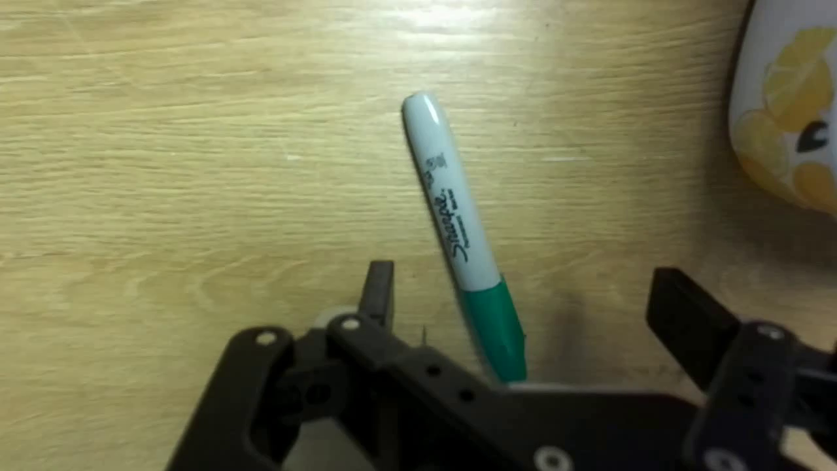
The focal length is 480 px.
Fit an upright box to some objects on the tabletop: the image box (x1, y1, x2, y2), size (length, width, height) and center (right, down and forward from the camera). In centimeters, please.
- green sharpie marker: [402, 93, 526, 382]; [13.5, 2.1, 2.4]; [2.2, 0.3, 21.7] cm

